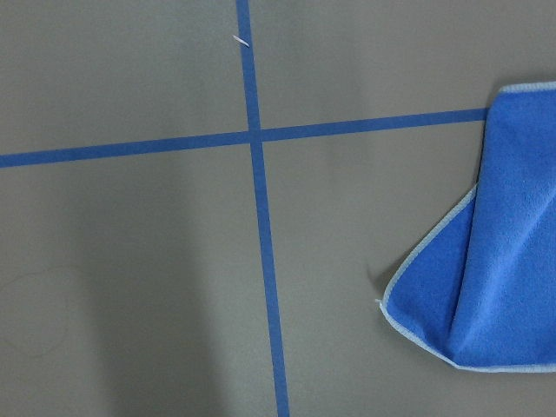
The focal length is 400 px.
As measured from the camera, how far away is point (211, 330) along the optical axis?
13.16 inches

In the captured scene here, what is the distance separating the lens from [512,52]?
0.33 metres

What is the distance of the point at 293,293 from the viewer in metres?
0.34

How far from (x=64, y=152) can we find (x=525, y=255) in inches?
15.43

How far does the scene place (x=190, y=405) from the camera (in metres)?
0.34

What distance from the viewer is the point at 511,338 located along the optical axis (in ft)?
1.12

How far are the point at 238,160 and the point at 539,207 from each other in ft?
0.81

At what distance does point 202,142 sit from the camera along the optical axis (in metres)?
0.33

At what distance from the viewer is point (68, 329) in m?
0.33

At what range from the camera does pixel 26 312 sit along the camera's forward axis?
32.8 cm

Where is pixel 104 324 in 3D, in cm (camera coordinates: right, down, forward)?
(-14.4, 9.7, 33.1)

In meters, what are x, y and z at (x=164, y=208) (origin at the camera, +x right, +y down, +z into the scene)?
(-0.094, 0.001, 0.328)

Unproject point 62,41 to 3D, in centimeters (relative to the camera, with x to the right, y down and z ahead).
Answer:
(-17.3, -13.3, 32.0)

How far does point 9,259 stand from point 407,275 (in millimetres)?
328

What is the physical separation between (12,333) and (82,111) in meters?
0.19

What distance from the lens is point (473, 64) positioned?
33.3 cm

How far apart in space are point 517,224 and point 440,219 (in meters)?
0.06

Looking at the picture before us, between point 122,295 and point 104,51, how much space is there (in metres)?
0.20
